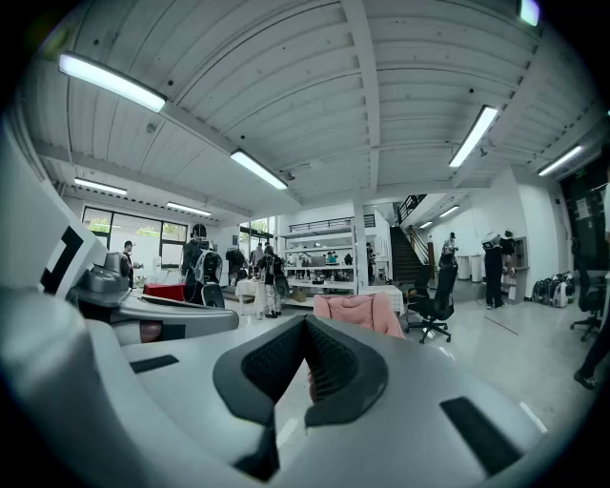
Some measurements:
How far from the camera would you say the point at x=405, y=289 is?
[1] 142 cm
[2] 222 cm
2
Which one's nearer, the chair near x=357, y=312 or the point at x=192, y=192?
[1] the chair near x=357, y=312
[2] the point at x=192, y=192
1
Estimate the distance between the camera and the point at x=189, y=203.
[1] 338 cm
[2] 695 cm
1
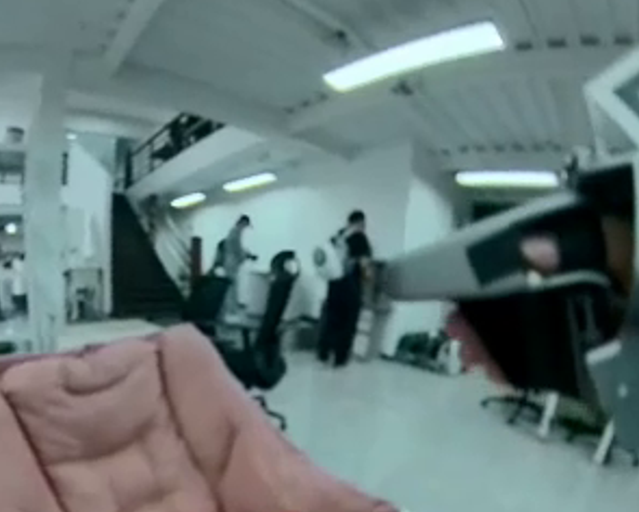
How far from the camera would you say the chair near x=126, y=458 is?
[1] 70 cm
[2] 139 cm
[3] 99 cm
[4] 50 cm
4
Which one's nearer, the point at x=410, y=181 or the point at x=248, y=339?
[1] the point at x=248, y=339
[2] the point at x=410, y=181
1
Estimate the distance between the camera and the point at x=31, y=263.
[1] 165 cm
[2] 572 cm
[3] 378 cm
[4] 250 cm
1
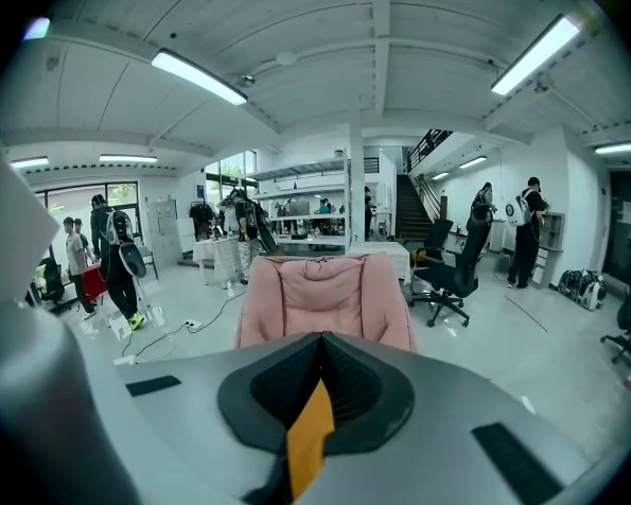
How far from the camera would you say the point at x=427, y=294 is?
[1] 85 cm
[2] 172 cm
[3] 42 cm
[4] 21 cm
2
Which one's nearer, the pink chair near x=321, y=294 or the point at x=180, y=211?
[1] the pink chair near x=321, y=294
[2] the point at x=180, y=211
1
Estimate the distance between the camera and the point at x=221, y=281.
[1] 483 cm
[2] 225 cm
2
